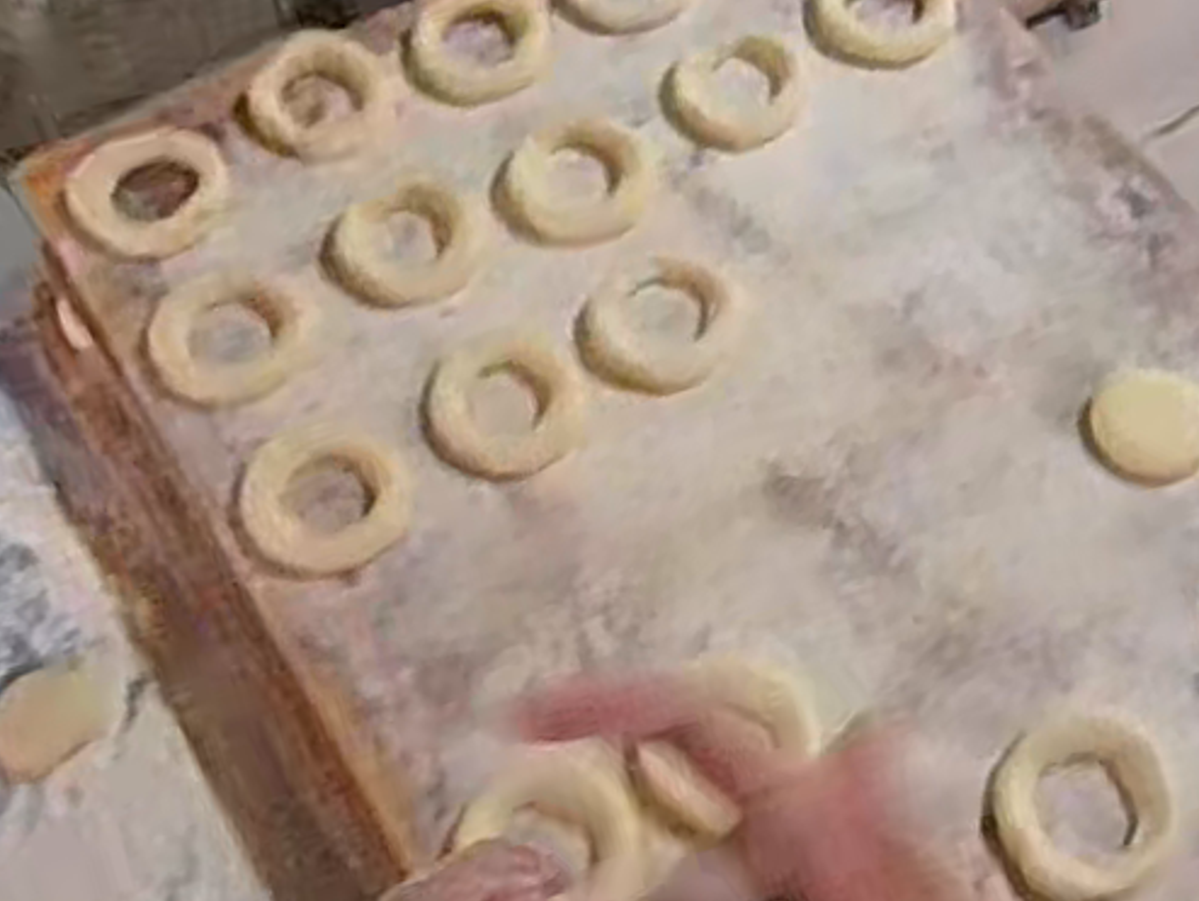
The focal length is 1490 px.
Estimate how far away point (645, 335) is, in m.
0.613
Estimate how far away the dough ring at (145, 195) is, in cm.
63.7
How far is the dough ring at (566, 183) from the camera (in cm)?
64.5
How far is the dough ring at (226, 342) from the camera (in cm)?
61.2
